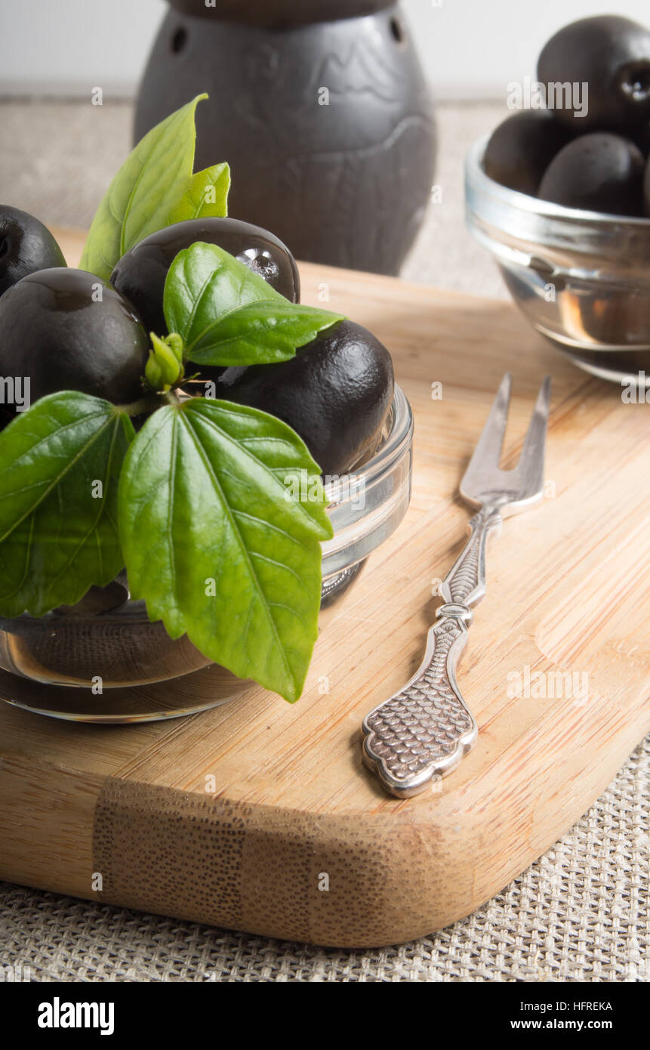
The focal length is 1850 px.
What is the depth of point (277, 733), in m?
0.354
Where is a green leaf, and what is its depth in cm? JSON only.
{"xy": [227, 536], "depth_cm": 30.6}
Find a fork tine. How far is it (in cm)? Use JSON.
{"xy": [534, 446], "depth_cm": 45.8}
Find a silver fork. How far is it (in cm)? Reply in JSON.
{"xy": [435, 689], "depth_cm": 35.7}
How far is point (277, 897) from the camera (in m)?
0.333
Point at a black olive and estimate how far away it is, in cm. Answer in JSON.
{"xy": [320, 393], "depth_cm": 32.1}
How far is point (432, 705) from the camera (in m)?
0.352
